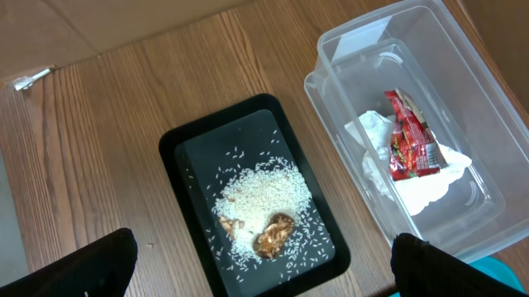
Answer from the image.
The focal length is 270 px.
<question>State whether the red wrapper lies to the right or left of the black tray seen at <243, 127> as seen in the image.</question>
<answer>Right</answer>
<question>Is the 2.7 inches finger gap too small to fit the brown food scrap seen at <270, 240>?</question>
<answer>No</answer>
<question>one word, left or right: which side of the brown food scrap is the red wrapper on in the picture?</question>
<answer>Right</answer>
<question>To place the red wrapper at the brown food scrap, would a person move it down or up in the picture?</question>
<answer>Down</answer>
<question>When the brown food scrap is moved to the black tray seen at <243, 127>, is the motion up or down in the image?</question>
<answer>Up</answer>
